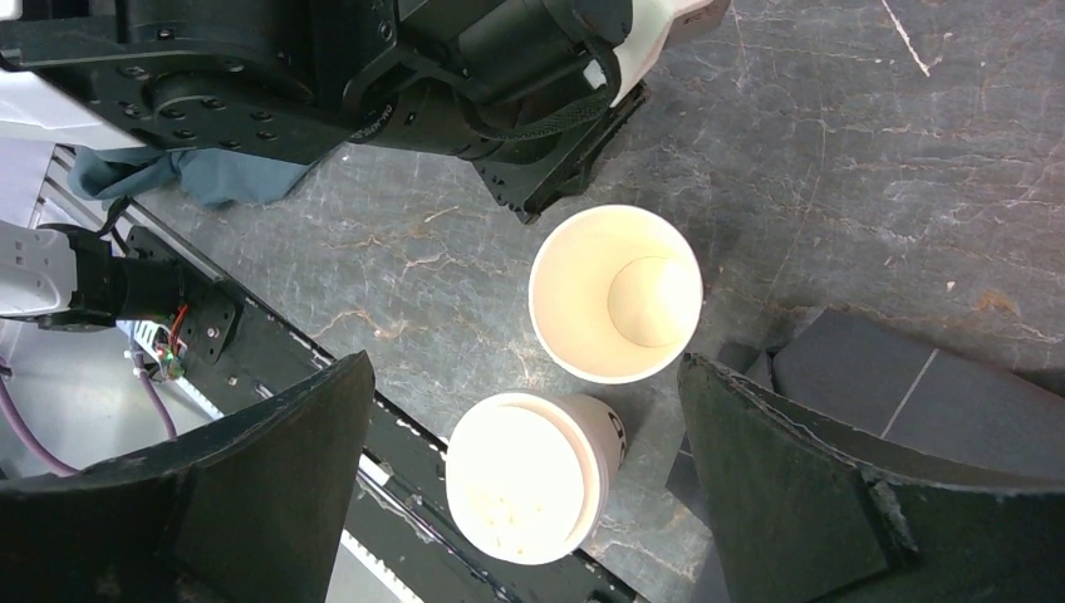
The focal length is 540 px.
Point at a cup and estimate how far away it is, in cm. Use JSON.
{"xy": [538, 445], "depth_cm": 27.3}
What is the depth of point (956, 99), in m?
0.30
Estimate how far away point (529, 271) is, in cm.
41.0
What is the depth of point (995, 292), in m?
0.29
